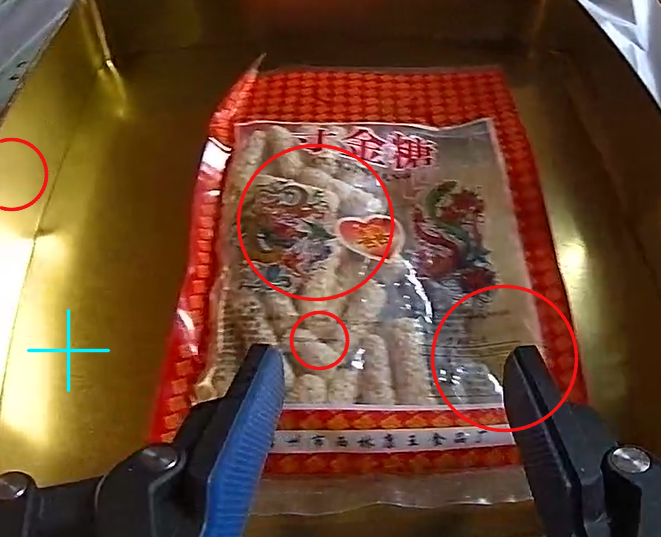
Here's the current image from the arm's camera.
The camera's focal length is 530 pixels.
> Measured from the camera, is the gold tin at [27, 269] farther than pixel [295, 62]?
No
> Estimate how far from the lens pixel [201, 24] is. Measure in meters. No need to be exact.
From the lens, pixel [201, 24] is about 0.27 metres away.
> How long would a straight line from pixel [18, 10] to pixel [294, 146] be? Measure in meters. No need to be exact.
Pixel [18, 10] and pixel [294, 146] sit about 0.31 metres from each other.
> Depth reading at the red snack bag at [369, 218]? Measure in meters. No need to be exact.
The distance from the camera to the red snack bag at [369, 218] is 0.20 metres.
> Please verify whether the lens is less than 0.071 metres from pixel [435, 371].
No
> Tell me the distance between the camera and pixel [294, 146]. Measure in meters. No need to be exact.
The camera is separated from pixel [294, 146] by 0.22 metres.
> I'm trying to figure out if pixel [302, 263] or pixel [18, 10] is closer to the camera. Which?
Measured from the camera, the closer of pixel [302, 263] and pixel [18, 10] is pixel [302, 263].
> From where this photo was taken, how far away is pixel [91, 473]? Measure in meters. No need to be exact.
The depth at pixel [91, 473] is 0.16 metres.
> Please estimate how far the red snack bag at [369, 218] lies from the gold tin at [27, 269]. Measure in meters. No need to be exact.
The Euclidean distance from the red snack bag at [369, 218] to the gold tin at [27, 269] measures 0.15 metres.
